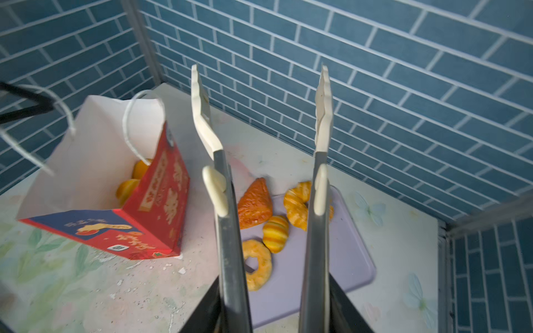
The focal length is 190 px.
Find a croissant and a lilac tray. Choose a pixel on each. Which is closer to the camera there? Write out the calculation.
Croissant: at (297, 196), depth ≈ 53.2 cm
Lilac tray: at (274, 302), depth ≈ 43.1 cm
Compare the depths: 43.1 < 53.2
Closer: lilac tray
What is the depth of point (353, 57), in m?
0.423
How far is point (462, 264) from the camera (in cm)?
54.4
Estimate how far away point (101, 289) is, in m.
0.413
